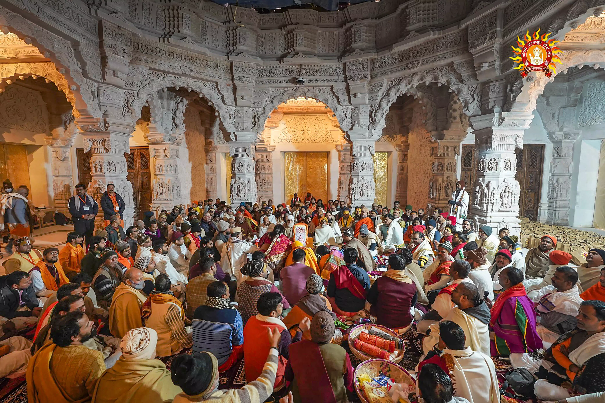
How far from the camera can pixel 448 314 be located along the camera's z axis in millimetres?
2531

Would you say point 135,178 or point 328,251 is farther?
point 135,178

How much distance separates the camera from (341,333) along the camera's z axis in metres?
3.00

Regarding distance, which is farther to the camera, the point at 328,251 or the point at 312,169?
the point at 312,169

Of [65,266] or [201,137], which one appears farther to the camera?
[201,137]

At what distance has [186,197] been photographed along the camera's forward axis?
10.9 meters

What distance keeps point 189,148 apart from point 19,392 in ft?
31.1

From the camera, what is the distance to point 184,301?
392 cm

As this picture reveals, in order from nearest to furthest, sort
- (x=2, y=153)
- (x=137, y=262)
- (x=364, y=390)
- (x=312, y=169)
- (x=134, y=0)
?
(x=364, y=390)
(x=137, y=262)
(x=134, y=0)
(x=2, y=153)
(x=312, y=169)

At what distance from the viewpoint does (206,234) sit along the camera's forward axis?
6352 mm

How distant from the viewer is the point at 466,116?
28.5 feet

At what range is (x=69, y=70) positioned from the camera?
18.7ft

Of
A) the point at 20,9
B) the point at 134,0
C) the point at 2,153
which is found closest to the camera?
the point at 20,9

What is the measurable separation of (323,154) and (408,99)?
4.08m

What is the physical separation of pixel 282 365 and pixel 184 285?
2.29 m

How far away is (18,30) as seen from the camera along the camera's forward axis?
4.80m

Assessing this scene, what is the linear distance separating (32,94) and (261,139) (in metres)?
7.41

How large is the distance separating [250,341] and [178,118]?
30.0 ft

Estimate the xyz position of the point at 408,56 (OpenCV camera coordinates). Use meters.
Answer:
(2.74, -3.76, 7.55)

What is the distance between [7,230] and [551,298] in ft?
36.4

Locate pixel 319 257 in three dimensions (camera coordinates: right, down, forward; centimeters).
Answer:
(29, 94, 491)

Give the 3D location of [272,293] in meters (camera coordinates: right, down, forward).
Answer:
(-0.24, 0.74, 2.35)

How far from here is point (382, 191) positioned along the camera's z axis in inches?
504
